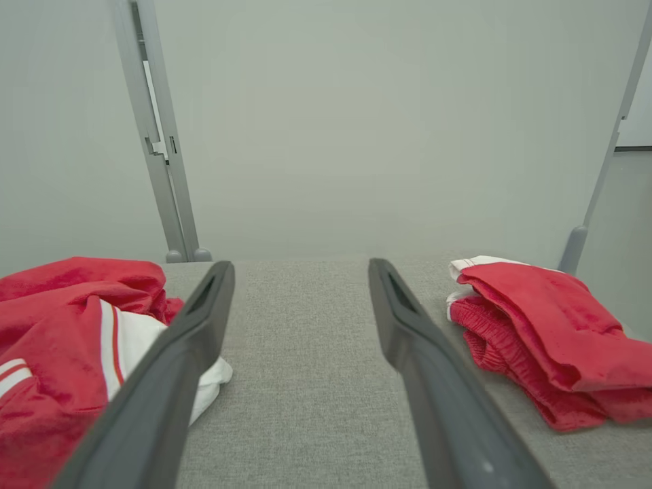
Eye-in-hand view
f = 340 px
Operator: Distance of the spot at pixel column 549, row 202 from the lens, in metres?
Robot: Roughly 0.839 m.
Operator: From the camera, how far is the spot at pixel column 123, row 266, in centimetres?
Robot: Roughly 26.4 cm.
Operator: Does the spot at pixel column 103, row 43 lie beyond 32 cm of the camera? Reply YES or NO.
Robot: YES.
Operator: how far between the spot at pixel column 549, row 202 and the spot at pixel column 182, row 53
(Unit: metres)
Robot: Roughly 0.869 m.
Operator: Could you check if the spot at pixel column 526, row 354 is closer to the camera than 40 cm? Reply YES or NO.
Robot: YES.
